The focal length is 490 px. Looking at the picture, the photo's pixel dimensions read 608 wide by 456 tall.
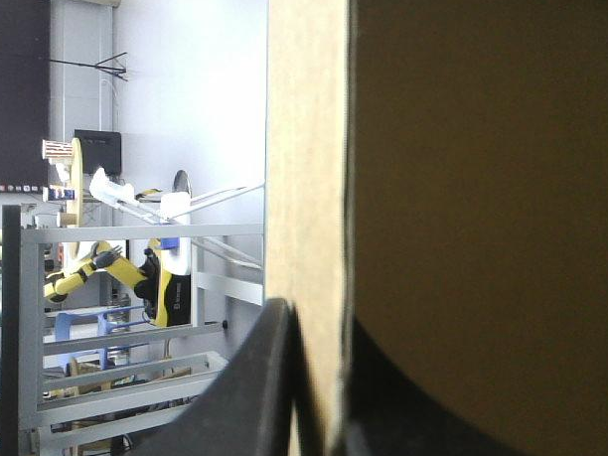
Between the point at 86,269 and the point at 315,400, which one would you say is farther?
the point at 86,269

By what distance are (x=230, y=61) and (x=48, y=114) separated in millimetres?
2915

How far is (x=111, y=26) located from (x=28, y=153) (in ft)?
5.03

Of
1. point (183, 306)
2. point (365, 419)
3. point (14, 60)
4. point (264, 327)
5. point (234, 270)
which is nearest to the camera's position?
point (365, 419)

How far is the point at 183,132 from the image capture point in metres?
3.35

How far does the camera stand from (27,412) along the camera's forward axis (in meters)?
1.51

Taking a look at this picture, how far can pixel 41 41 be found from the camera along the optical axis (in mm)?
4641

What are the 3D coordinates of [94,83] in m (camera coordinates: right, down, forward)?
(-2.111, -1.458, 4.910)

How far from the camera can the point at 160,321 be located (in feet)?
10.47

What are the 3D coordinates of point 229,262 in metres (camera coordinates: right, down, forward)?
(-0.382, 0.179, 2.546)

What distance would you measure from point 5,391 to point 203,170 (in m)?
1.84

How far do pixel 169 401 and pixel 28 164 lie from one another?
3690mm

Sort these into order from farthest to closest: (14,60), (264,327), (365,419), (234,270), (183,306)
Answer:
(14,60), (183,306), (234,270), (264,327), (365,419)

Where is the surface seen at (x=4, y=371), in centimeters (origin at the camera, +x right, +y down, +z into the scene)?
(-84.6, 40.3, 141.9)

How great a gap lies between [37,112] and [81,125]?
400mm

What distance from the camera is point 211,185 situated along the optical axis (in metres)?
2.96

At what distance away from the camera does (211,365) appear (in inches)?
104.62

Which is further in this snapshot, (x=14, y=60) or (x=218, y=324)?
(x=14, y=60)

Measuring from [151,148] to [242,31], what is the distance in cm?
178.2

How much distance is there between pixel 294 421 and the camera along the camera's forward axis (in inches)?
3.93

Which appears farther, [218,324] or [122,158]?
[122,158]

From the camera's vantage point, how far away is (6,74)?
14.823ft

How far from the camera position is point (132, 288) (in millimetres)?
3384
